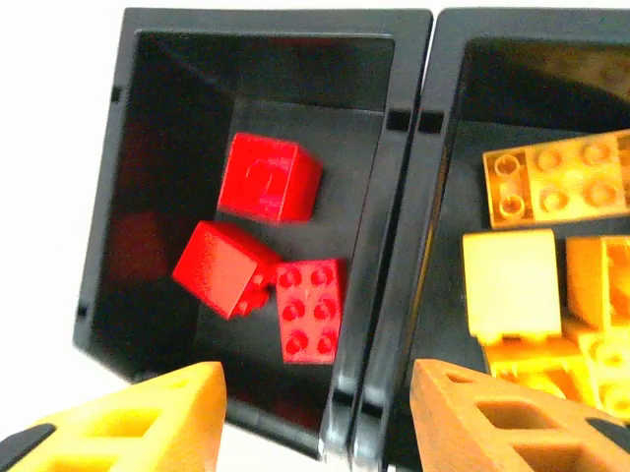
Query: Suppose a straight sweep across the picture passes the square red lego at (272,176) and then the yellow lego at (510,272). Does it end on the right or left side?
Result: right
Query: Which side of the square red lego at (272,176) needs a block so the yellow lego at (510,272) can't slide sideways into it, right or left, from the camera's view?
Result: right
